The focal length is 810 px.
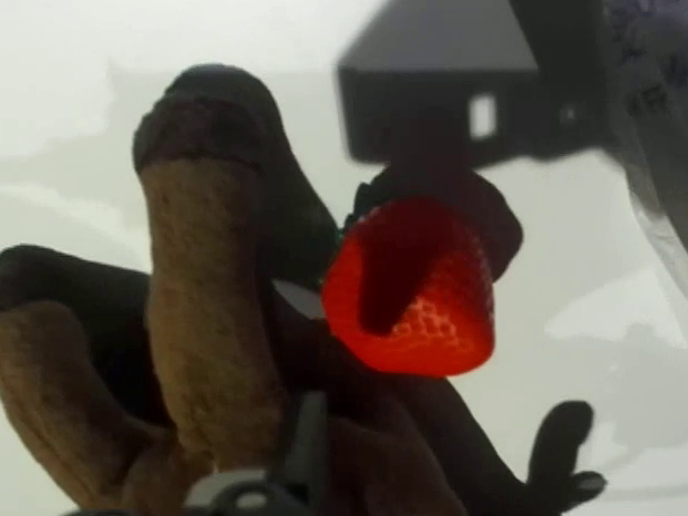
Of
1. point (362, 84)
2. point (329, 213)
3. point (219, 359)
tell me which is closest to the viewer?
point (219, 359)

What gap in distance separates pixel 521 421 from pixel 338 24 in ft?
0.48

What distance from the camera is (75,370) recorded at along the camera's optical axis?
215 mm

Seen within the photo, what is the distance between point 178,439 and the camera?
18.9 cm

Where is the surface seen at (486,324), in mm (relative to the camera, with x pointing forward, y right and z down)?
(192, 34, 16)

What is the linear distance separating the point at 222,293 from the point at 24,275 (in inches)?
3.29

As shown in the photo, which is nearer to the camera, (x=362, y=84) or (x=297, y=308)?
(x=362, y=84)

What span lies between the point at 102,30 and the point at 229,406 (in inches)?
3.68

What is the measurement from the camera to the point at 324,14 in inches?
7.54

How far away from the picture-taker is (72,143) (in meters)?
0.22

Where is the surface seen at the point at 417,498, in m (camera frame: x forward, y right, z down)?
(0.228, 0.021, 0.069)

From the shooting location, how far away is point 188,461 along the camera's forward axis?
18.4 centimetres

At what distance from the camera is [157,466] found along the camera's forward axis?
0.19m

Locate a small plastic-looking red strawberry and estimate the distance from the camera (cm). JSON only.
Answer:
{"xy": [425, 295], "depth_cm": 18.9}

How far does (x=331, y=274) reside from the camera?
7.84 inches

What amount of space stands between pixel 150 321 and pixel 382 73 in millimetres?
80

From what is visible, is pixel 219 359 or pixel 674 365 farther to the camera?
pixel 674 365

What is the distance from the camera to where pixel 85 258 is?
0.24 meters
